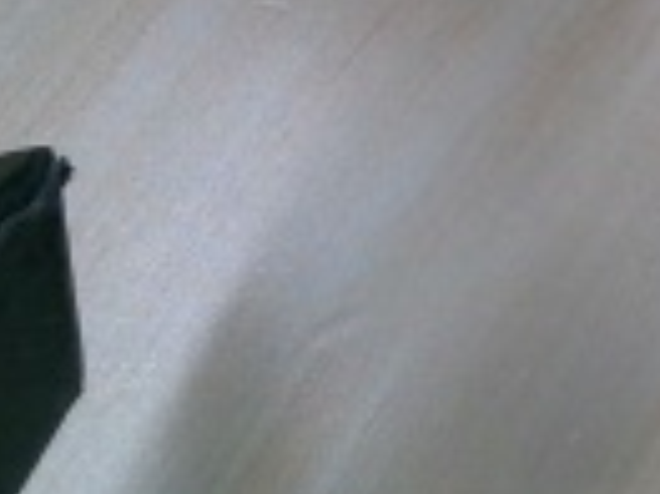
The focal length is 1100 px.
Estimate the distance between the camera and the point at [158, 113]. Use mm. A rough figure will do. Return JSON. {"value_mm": 144}
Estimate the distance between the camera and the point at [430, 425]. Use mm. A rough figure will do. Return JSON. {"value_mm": 137}
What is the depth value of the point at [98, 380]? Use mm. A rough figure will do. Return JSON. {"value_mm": 139}
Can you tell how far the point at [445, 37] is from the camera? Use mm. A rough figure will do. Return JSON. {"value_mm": 145}
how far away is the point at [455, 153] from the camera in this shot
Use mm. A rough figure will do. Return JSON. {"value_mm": 142}
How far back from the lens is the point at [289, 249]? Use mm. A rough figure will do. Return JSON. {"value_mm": 141}
